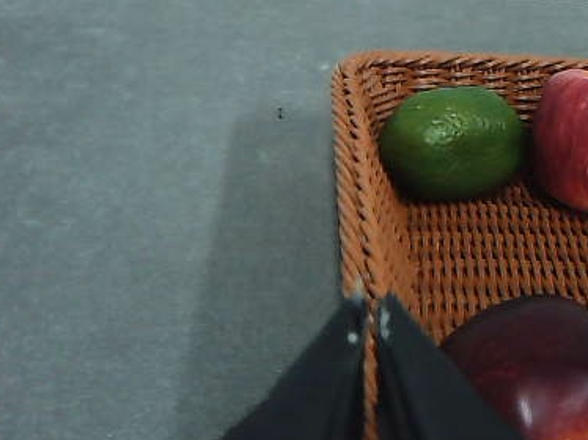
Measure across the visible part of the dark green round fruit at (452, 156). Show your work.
Physical size ≈ 5.8 cm
Opposite edges: (449, 87), (455, 201)
Size in pixels = sqrt((455 - 449)^2 + (201 - 87)^2) = 114 px
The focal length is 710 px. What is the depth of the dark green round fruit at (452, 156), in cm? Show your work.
Depth = focal length * physical size / size in pixels = 710 * 5.8 / 114 = 36.1 cm
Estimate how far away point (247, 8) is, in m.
0.657
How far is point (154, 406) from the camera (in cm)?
26.4
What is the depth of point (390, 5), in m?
0.696
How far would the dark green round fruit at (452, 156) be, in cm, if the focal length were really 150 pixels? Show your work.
Depth = focal length * physical size / size in pixels = 150 * 5.8 / 114 = 7.6 cm
